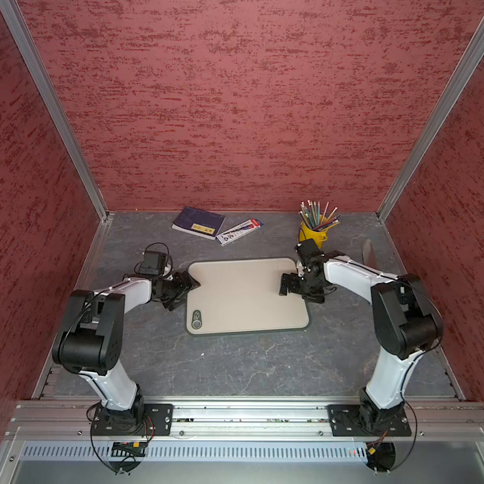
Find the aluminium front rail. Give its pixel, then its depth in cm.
(450, 442), 77.5 cm
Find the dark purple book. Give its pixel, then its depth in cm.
(195, 222), 118.7 cm
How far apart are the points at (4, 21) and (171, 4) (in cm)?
41.6
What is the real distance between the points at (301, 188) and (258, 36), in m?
0.567
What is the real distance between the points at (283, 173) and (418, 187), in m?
0.482
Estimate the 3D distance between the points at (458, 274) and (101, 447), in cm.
108.1
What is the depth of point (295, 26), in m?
0.748
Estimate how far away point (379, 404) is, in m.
0.635
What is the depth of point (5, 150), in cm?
72.8
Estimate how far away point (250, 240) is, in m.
1.152
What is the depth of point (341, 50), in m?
0.789
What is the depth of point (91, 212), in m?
1.194
